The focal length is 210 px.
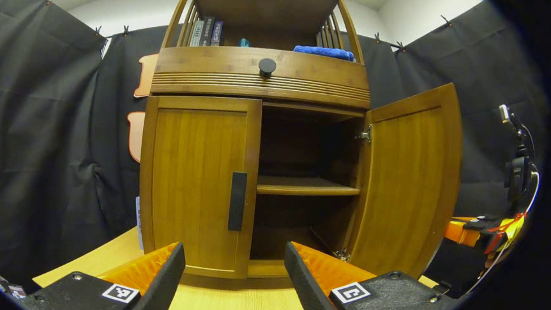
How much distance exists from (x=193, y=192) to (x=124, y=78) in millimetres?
985

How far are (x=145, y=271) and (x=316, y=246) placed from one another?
27.03 inches

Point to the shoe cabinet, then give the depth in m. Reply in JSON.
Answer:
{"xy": [264, 78], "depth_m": 0.433}

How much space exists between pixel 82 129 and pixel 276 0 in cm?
117.9

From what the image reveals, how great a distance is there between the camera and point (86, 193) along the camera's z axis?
707 mm

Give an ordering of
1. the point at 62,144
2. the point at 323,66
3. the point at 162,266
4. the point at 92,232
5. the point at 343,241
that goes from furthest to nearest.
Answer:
1. the point at 92,232
2. the point at 62,144
3. the point at 343,241
4. the point at 323,66
5. the point at 162,266

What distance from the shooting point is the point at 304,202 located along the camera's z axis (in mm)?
829

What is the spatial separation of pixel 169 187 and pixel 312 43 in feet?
3.03

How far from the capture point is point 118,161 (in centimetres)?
86.9

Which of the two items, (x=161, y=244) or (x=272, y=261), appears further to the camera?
(x=272, y=261)

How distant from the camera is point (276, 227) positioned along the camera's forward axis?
814 millimetres

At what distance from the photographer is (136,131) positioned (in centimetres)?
85.9

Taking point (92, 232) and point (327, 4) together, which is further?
point (92, 232)

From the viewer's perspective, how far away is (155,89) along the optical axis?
39.0 cm

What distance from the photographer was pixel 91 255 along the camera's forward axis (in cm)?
38.8

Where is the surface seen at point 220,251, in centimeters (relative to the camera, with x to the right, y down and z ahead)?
(-11.7, 26.0, 41.9)

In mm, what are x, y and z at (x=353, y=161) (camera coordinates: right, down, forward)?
(214, 21, 531)

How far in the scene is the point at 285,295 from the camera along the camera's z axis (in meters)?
0.46
